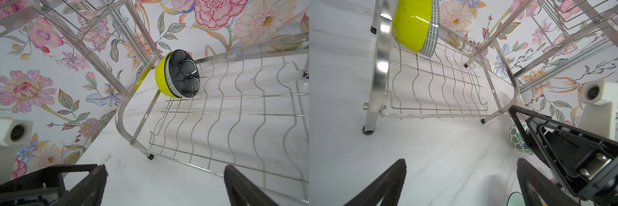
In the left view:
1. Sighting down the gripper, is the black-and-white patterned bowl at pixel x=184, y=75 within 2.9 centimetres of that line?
no
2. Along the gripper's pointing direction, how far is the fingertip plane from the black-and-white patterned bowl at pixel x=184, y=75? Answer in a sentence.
Ignoring sideways offset, the black-and-white patterned bowl at pixel x=184, y=75 is ahead of the fingertips along the approach axis by 28.2 centimetres.
